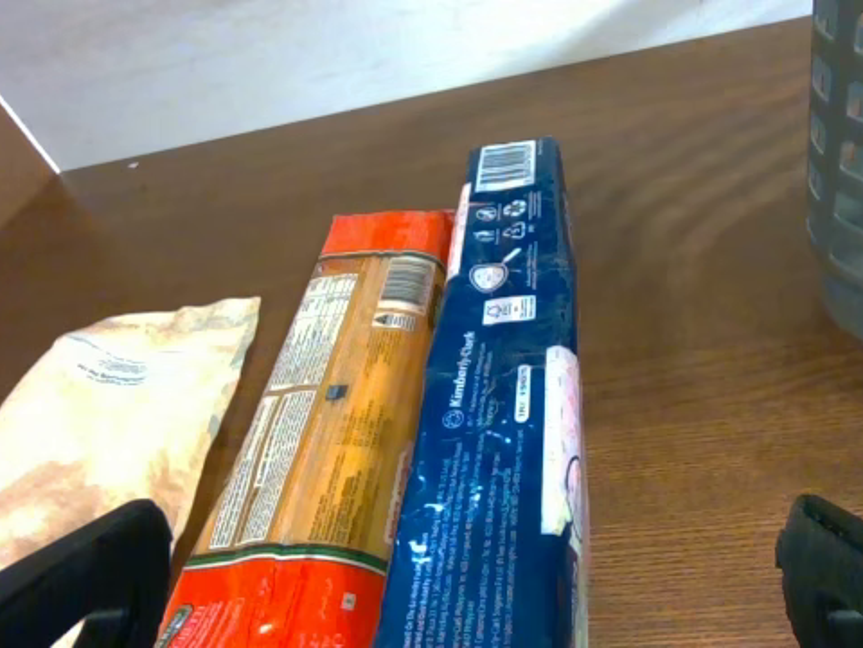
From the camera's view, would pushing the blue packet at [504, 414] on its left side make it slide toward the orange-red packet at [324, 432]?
No.
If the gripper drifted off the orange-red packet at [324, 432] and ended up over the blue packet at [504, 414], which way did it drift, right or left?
Right.
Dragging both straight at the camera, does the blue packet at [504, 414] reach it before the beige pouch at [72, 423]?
Yes.
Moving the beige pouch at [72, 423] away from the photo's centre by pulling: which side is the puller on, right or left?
Left.
